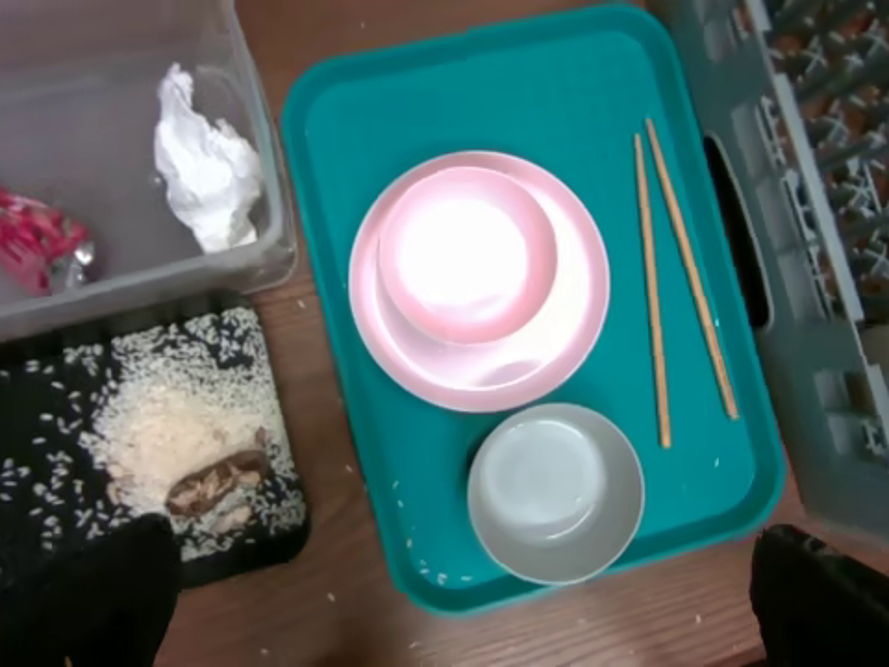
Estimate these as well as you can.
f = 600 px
[request] What's the range from the camera to the small pale pink round bowl at 469,243, in inches?
[reply] 17 in.
[request] Work out how far the small pale pink round bowl at 469,243 is from the red wrapper at 32,238. (in inches)
[reply] 12 in.
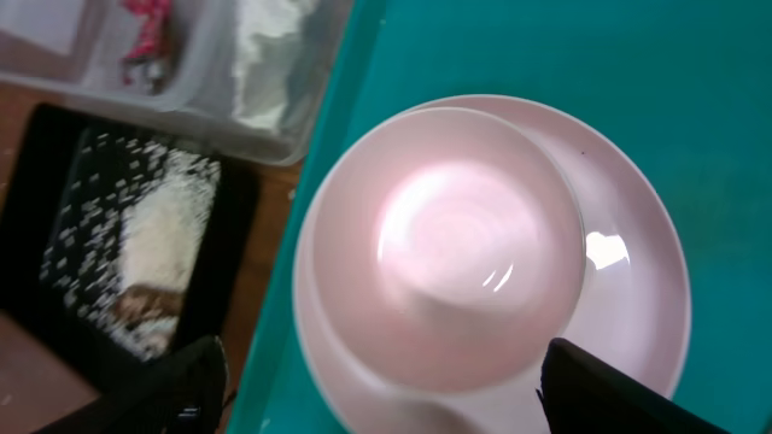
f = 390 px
[request] What's the range from the camera to the small pale pink round bowl at 446,239, in inches?
[reply] 8 in.
